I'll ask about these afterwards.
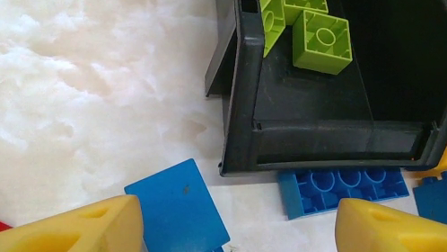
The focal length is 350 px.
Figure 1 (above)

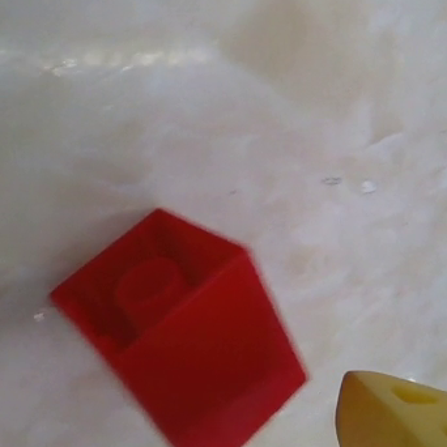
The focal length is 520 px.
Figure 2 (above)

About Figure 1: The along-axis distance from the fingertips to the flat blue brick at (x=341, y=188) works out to 7.3 centimetres.
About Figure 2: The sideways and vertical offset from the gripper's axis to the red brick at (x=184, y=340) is 0.4 centimetres right and 1.2 centimetres up.
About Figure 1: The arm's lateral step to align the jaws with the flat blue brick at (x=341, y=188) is 5.4 centimetres right.
